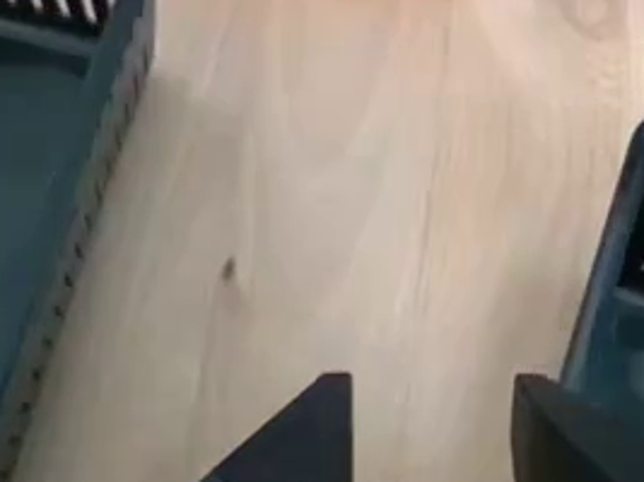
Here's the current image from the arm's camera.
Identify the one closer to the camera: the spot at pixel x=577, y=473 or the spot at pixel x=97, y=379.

The spot at pixel x=577, y=473.

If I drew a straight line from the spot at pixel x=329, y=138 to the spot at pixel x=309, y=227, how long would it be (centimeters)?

~2.3 cm

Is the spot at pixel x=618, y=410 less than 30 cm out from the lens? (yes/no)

yes

